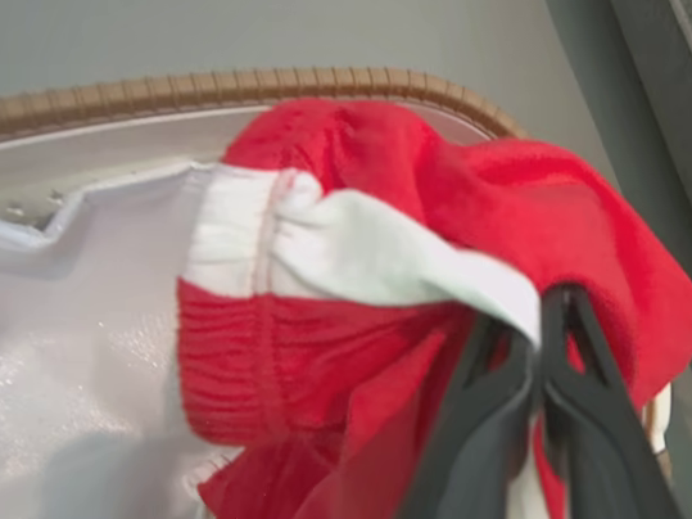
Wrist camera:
Query: From the camera, how far is point (304,23)?
Result: That's 41.4cm.
Query: delta depth point (557,46) vs point (218,53)?
Result: That's about 6.7cm.
Query: How far does point (25,362) lie from the point of view of this shot?
Result: Maybe 26.5cm.
